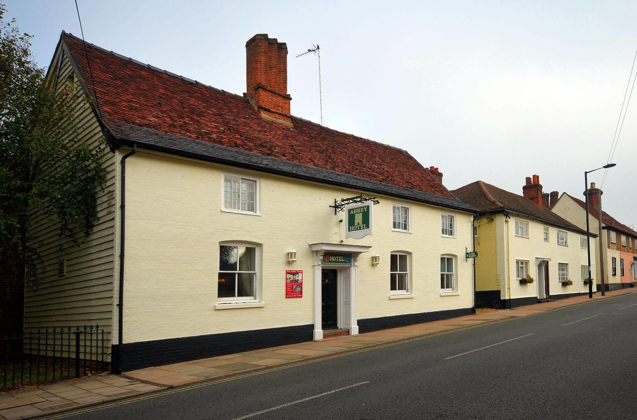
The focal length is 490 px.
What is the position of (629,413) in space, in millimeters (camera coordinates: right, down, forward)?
(4109, 2685, 6422)

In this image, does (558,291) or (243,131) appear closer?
(243,131)

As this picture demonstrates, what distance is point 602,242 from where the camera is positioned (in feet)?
126

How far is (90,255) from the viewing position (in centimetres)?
1266

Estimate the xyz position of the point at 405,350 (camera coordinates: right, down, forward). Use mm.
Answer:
(2335, 3780, 13031)

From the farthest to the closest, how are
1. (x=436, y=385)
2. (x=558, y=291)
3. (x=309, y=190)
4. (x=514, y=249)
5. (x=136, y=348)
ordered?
(x=558, y=291) > (x=514, y=249) > (x=309, y=190) > (x=136, y=348) > (x=436, y=385)

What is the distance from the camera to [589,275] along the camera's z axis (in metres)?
36.3

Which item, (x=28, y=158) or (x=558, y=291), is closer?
(x=28, y=158)

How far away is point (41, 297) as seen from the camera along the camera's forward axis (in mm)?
15016

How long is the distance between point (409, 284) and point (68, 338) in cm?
1302

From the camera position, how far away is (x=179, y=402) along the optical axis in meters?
8.23

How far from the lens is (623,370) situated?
906 cm

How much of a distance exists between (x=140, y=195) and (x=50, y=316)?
5.46 m

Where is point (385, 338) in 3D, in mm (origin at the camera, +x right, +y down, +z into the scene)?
(2192, 4186, 15828)

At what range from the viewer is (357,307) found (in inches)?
688

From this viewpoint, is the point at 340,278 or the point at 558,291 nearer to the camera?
the point at 340,278

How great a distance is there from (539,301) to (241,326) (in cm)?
2484

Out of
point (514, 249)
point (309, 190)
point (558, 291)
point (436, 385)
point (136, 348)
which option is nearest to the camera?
point (436, 385)

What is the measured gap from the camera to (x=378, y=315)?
1839cm

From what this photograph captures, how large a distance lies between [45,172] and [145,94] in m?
3.74

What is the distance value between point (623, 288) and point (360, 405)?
175ft

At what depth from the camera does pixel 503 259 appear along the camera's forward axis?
91.8 feet

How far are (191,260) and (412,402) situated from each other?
751cm
